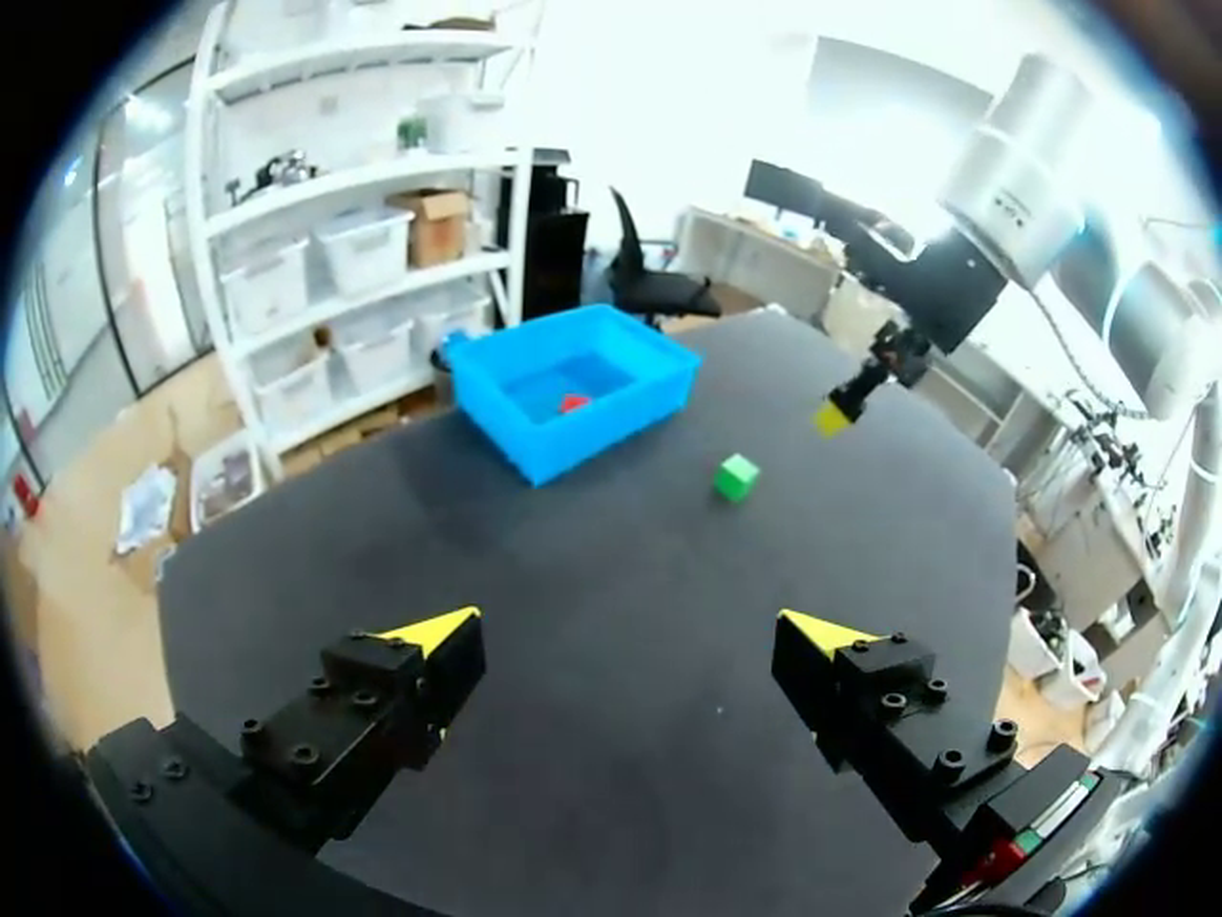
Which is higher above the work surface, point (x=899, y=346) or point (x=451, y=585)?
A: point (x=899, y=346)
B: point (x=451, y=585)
A: point (x=899, y=346)
